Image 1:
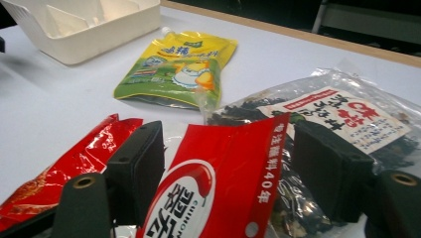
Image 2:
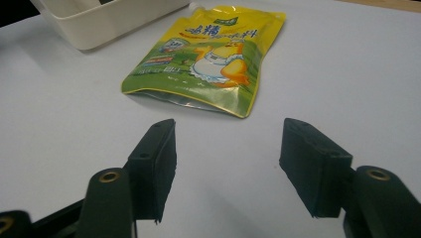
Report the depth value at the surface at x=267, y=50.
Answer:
25.8 cm
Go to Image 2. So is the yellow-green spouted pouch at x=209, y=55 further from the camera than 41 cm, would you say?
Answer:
No
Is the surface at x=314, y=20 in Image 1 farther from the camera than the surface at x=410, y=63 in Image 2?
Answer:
Yes
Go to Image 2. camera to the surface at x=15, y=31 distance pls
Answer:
40.1 cm
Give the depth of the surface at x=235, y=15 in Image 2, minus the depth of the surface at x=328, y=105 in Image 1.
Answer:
5.8 cm
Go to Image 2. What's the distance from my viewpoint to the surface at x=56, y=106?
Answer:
24.0 cm
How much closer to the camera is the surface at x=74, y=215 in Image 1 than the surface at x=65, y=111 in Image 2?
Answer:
18.1 cm
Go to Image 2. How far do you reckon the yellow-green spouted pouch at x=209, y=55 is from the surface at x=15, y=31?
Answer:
41.4 cm
